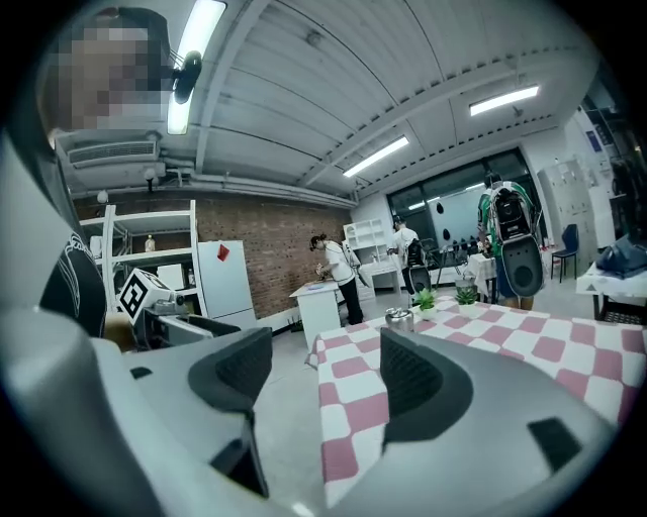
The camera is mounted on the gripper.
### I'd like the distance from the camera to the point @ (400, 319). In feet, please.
0.8 feet

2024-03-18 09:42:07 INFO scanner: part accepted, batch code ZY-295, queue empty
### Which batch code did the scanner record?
ZY-295

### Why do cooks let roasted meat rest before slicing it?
Resting helps the meat hold on to its juices, so less runs out when it's cut.

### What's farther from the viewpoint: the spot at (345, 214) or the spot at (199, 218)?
The spot at (345, 214)

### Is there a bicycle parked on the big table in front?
No, there isn't.

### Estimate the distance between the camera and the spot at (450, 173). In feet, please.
8.7 feet

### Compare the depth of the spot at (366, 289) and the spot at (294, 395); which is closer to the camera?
The spot at (294, 395)

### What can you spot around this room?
There are people, a cloth-covered table with small green plants and a metal container, white shelves, a brick wall, a blue chair and ceiling lights.

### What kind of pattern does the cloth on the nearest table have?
Checkered

